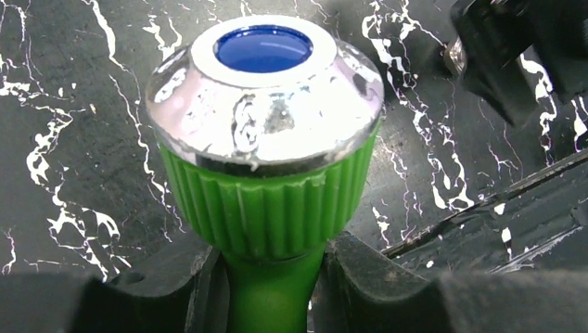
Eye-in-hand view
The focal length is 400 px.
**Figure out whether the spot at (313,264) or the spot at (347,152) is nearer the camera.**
the spot at (347,152)

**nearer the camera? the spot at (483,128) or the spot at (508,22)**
the spot at (508,22)

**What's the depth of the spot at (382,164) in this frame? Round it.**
about 15in

